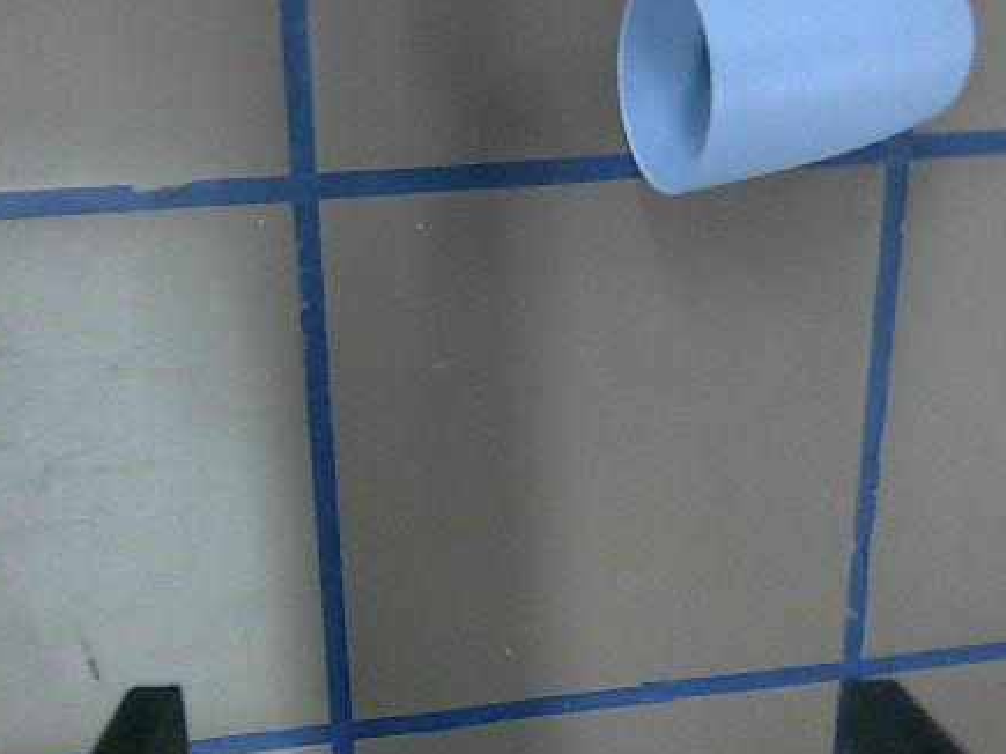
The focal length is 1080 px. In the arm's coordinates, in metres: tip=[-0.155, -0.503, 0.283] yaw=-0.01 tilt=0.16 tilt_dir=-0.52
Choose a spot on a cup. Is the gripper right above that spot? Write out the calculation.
Cup: at (762, 61)
Where the gripper would land: (374, 335)
Error right in the picture ≈ 0.123 m
Error up in the picture ≈ 0.098 m
Picture right, in the arm's axes = (cos(yaw), sin(yaw)) = (cos(-0.01), sin(-0.01)) = (1.000, -0.010)
Picture up, in the arm's axes = (-sin(yaw), cos(yaw)) = (0.010, 1.000)
Move = error right × picture right + error up × picture up = 0.123 × (1.000, -0.010) + 0.098 × (0.010, 1.000) = (0.124, 0.097) m
Goal = tip + move = (-0.155, -0.503) + (0.124, 0.097) = (-0.031, -0.406) m
Length of the move = √(0.124² + 0.097²) = 0.157 m
Lined up (within 0.02 m)? 0.157 ≥ 0.02, so no
